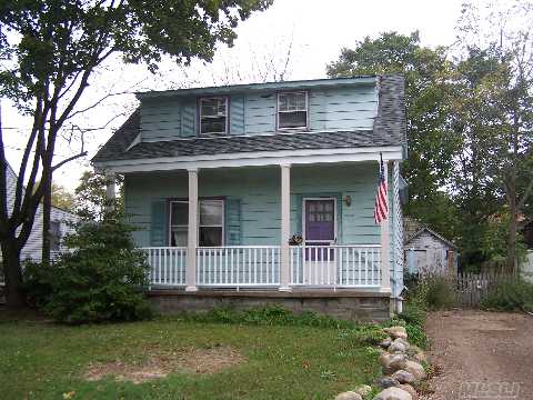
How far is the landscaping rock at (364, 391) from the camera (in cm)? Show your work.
Opposite edges: (354, 389), (372, 389)
True span ≈ 21.1 cm
Apparent span = 372 − 354 = 18 px
Focal length ≈ 580 px
Distance from the camera = focal length × true span / apparent span = 580 × 21.1 / 18 = 679.9 cm
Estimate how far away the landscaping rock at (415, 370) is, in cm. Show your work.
Opposite edges: (406, 361), (426, 377)
True span ≈ 34.4 cm
Apparent span = √((426 − 406)² + (377 − 361)²) = 26 px
Distance from the camera = focal length × true span / apparent span = 580 × 34.4 / 26 = 767.4 cm
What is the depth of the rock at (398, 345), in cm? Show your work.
Opposite edges: (389, 346), (409, 346)
True span ≈ 31.3 cm
Apparent span = 409 − 389 = 20 px
Distance from the camera = focal length × true span / apparent span = 580 × 31.3 / 20 = 907.7 cm
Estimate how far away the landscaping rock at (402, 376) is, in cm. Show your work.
Opposite edges: (393, 372), (415, 382)
True span ≈ 30.1 cm
Apparent span = √((415 − 393)² + (382 − 372)²) = 24 px
Distance from the camera = focal length × true span / apparent span = 580 × 30.1 / 24 = 727.4 cm
